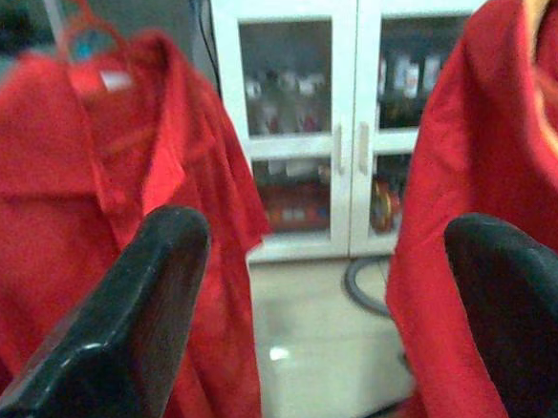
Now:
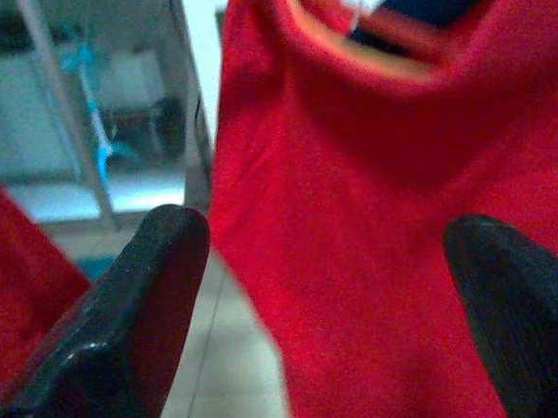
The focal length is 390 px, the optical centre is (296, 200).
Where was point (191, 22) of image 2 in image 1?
[220, 34]
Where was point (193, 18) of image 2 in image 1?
[221, 31]
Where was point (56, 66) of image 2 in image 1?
hidden
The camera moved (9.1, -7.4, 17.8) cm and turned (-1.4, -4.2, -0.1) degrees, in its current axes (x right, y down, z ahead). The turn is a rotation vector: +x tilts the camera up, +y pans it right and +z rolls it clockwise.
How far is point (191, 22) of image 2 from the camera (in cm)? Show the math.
In image 1: (220, 34)
Lens distortion: small
Without the rotation = (220, 34) rotated by (1.4, 4.2, 0.1) degrees = (249, 25)
Disparity in x = 249 - 191 = 58 px
Pixels from centre = 249 - 296 = -47 px
Depth = (focal length × move right - pixels from centre × move ahead) / disparity = (390 × 9.1 - (-47) × 17.8) / 58 = (3549 - (-836.6)) / 58 = 4385.6 / 58 = 75.6 cm
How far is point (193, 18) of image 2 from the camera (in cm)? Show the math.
In image 1: (221, 31)
Lens distortion: small
Without the rotation = (221, 31) rotated by (1.4, 4.2, 0.1) degrees = (250, 21)
Disparity in x = 250 - 193 = 57 px
Pixels from centre = 250 - 296 = -46 px
Depth = (focal length × move right - pixels from centre × move ahead) / disparity = (390 × 9.1 - (-46) × 17.8) / 57 = (3549 - (-818.8)) / 57 = 4367.8 / 57 = 76.6 cm
